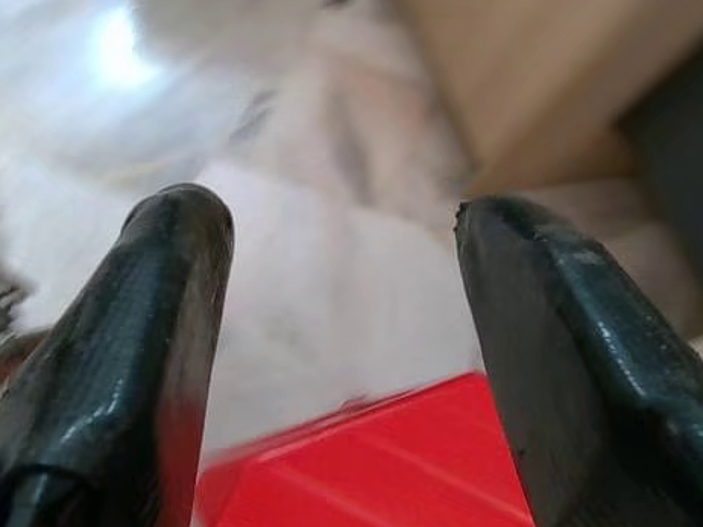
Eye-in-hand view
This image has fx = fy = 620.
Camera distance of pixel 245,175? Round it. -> Depth: 99 centimetres.
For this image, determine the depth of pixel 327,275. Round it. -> 96 centimetres from the camera.
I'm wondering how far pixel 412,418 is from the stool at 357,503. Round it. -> That's roughly 7 centimetres.
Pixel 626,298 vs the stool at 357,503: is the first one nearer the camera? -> yes
